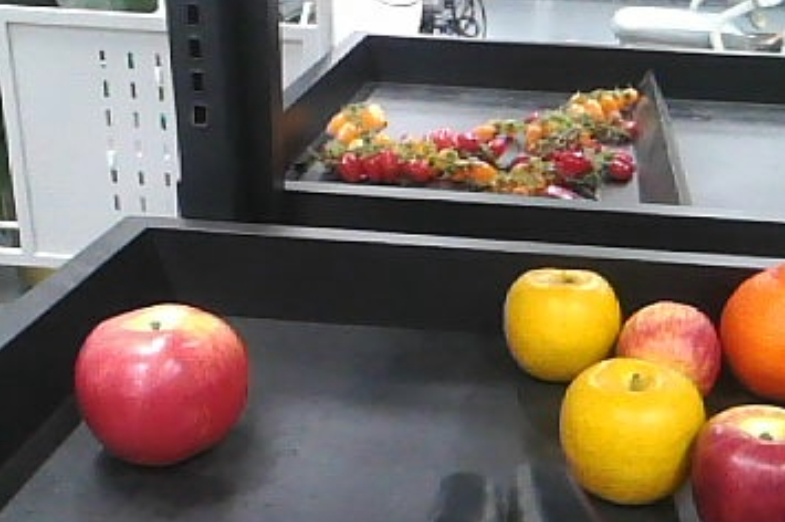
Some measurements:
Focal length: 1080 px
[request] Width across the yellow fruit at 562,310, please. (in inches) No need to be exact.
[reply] Around 3 inches, I'd say.
